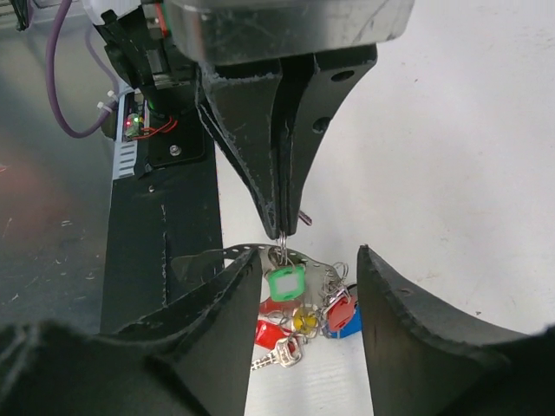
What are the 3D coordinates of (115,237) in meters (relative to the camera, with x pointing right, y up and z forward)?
(-0.178, -0.033, 0.433)

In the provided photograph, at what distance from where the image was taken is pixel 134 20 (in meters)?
0.392

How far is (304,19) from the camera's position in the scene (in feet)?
0.320

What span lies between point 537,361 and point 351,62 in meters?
0.101

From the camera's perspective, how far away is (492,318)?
12.86 inches

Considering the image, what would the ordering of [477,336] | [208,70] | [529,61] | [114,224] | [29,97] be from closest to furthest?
1. [477,336]
2. [208,70]
3. [114,224]
4. [529,61]
5. [29,97]

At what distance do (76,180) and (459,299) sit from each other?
45.8cm

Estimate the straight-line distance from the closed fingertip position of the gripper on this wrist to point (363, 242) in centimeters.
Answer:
24.7

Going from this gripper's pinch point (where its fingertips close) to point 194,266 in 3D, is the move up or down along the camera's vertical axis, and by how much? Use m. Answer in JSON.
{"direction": "down", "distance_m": 0.041}

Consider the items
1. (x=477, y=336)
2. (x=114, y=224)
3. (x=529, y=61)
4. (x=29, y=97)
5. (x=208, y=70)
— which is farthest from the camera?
(x=29, y=97)

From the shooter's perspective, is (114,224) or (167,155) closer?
(114,224)

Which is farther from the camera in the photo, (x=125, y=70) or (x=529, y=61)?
(x=529, y=61)

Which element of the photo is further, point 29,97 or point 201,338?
point 29,97

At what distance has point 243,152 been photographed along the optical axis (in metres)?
0.144

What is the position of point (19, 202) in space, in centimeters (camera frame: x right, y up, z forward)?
(-30.8, 0.7, 47.7)

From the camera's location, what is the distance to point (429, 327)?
71 mm

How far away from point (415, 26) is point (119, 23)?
1.306 ft

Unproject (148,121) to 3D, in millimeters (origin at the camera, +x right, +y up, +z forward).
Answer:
(-168, 114, 512)

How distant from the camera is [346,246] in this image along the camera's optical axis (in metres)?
0.384

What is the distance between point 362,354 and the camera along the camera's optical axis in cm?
33.1

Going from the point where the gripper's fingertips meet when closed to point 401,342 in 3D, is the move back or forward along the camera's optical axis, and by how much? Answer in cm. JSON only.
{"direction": "back", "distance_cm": 7.5}

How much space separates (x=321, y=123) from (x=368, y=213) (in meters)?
0.266

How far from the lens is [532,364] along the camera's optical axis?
35 millimetres

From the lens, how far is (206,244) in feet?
1.346

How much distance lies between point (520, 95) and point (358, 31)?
0.456 metres

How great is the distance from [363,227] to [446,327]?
0.325 m

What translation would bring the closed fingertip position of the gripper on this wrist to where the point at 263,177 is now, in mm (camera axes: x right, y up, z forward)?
(-18, 32, 11)
